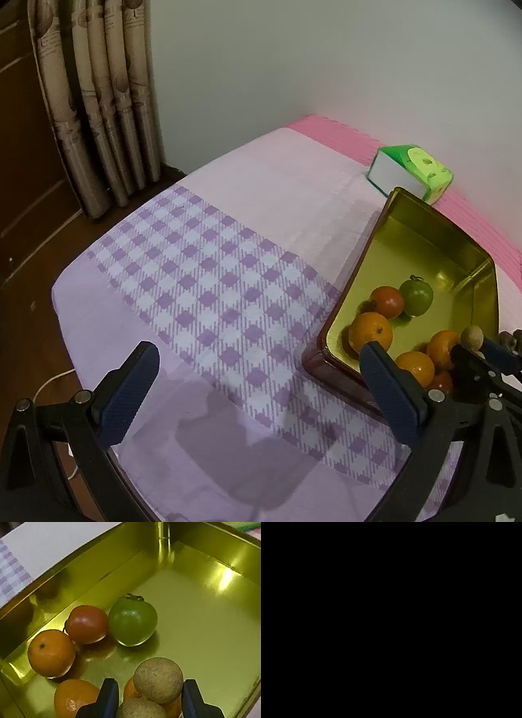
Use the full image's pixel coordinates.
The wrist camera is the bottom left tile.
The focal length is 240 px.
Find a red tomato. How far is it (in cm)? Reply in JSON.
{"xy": [87, 624], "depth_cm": 17.7}
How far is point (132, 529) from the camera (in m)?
0.225
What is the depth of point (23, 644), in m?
0.196
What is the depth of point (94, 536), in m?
0.288
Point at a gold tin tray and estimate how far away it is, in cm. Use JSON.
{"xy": [227, 531], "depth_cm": 20.4}
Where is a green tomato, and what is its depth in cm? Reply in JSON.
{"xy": [132, 620], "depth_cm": 17.2}
